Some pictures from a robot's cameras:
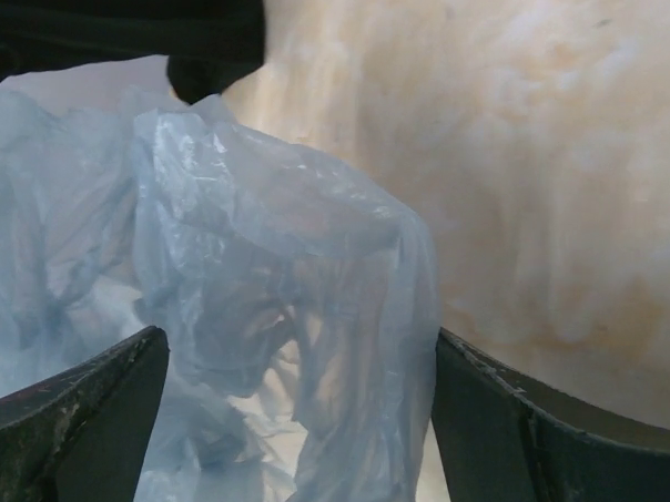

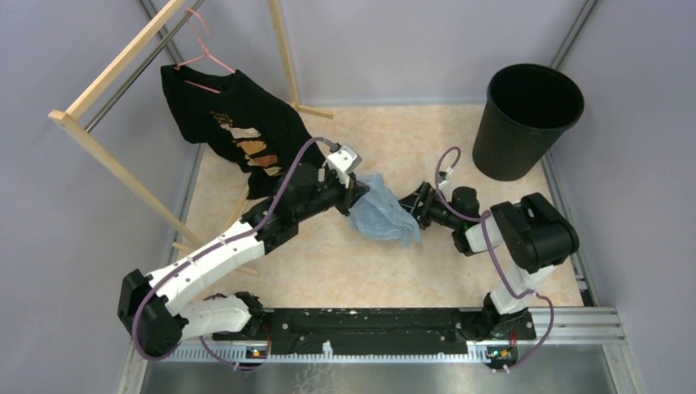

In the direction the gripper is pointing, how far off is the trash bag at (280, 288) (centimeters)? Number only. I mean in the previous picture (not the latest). 1.3
